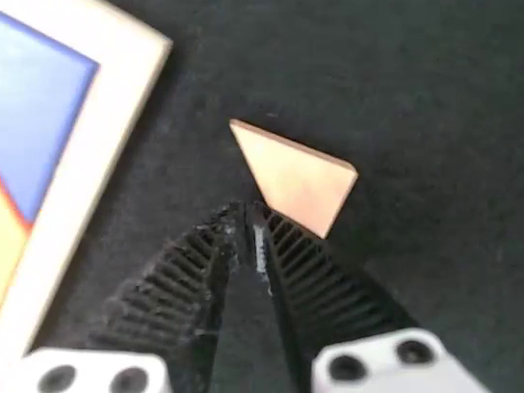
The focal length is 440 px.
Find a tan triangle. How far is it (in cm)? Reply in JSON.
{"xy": [301, 180], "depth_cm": 11.5}
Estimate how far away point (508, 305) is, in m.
0.138
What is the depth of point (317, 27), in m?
0.106
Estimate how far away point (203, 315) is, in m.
0.087
